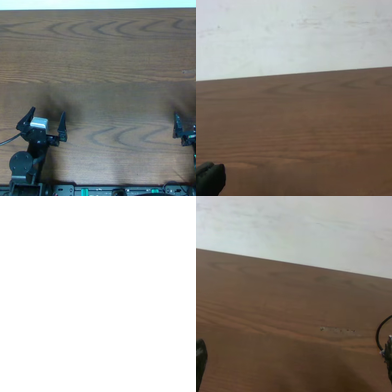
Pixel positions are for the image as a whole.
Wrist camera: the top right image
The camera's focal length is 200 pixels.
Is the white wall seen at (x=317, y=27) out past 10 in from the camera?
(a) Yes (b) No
a

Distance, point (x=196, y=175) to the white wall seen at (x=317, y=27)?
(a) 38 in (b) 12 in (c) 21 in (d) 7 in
c

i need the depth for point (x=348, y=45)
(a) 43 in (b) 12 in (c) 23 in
c

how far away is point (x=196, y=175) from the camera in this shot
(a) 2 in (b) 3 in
b

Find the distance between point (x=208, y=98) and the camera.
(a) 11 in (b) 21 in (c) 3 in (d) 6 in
b

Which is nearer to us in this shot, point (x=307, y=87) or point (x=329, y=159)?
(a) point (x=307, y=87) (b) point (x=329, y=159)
b

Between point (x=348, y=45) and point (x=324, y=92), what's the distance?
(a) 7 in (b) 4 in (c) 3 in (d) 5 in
a

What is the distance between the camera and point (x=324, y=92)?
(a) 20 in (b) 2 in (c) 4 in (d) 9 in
a

